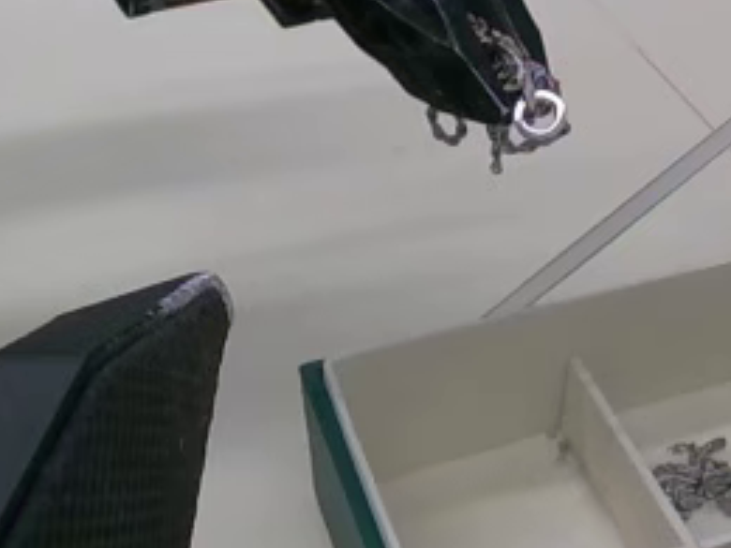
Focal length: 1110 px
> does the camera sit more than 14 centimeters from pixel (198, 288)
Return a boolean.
false
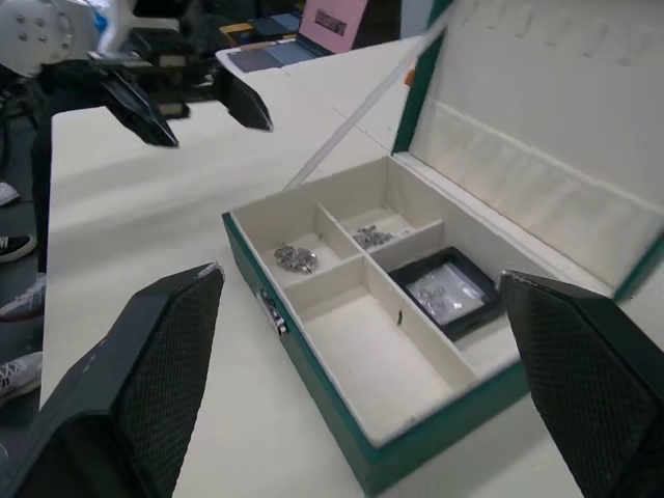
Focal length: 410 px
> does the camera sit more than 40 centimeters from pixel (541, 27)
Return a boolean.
false
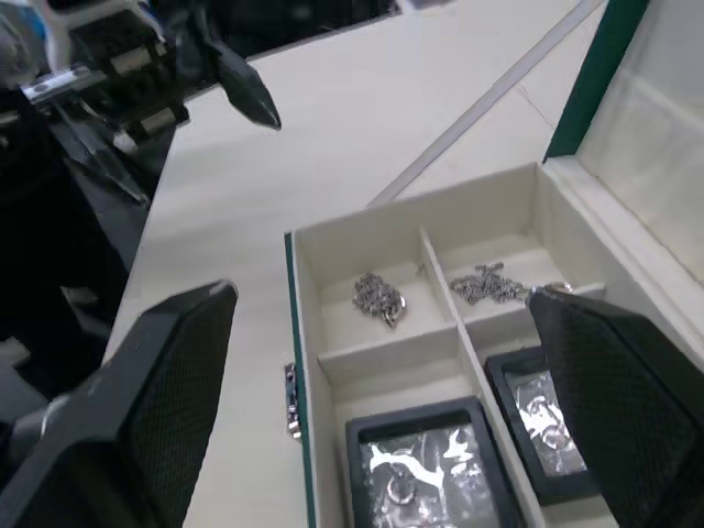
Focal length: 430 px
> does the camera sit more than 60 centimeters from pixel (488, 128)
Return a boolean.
false
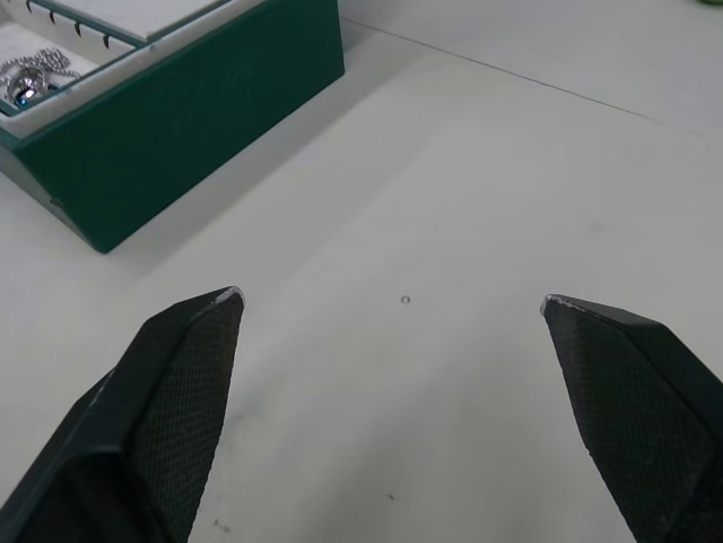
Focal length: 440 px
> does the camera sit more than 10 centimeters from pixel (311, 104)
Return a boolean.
true
